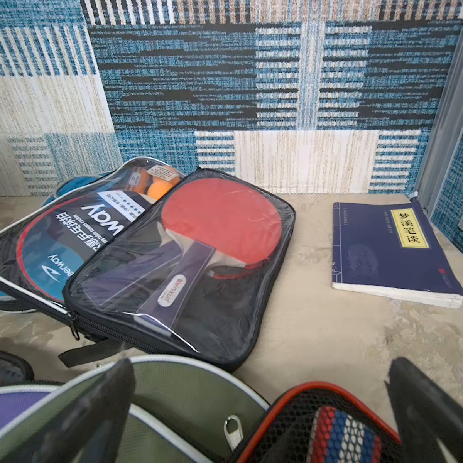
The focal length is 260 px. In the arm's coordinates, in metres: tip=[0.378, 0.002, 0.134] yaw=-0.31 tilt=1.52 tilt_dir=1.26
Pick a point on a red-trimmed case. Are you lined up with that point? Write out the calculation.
Red-trimmed case: at (301, 405)
Spot straight below the gripper: (264, 453)
Gap right in the image: about 0.019 m
Gap up in the image: about 0.019 m
Image right, in the arm's axes = (cos(yaw), sin(yaw)) = (cos(-0.31), sin(-0.31)) = (0.952, -0.305)
Image up, in the arm's axes = (-sin(yaw), cos(yaw)) = (0.305, 0.952)
Move = gap right * image right + gap up * image up = 0.019 * (0.952, -0.305) + 0.019 * (0.305, 0.952) = (0.024, 0.012) m
Goal = tip + move = (0.378, 0.002) + (0.024, 0.012) = (0.402, 0.014) m
Length of the move = sqrt(0.024^2 + 0.012^2) = 0.027 m
Lined up (within 0.02 m)? 0.027 >= 0.02, so no
